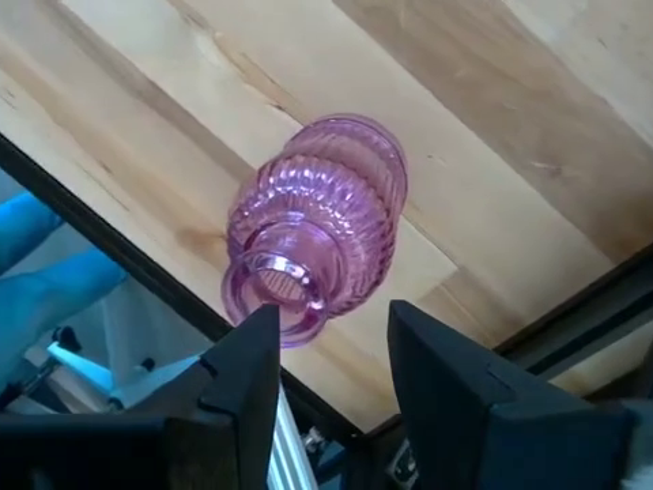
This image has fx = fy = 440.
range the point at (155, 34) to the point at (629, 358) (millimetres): 297
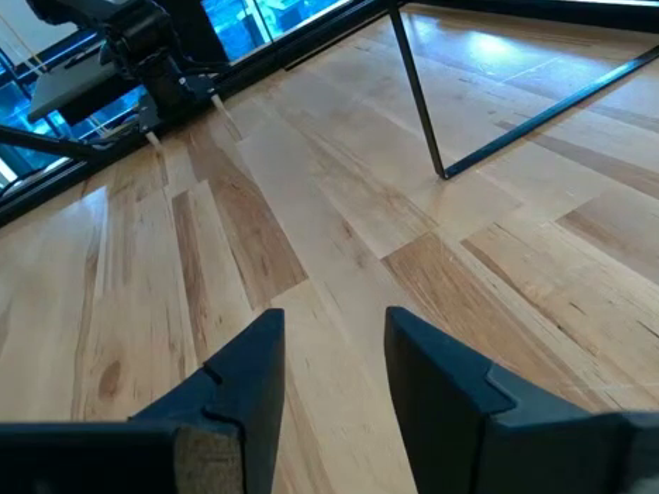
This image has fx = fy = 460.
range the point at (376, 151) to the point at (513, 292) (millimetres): 192
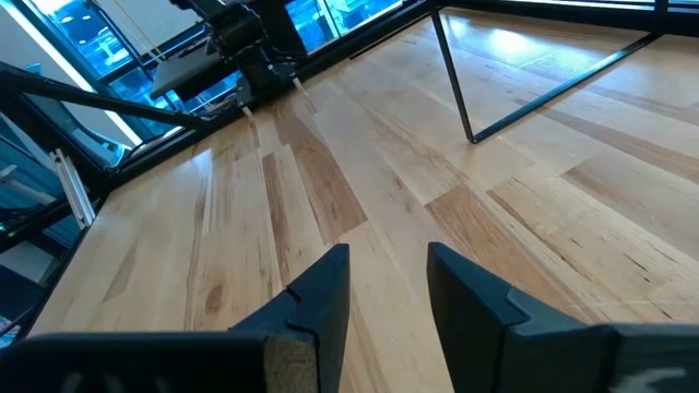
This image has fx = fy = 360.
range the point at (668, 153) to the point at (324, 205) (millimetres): 266
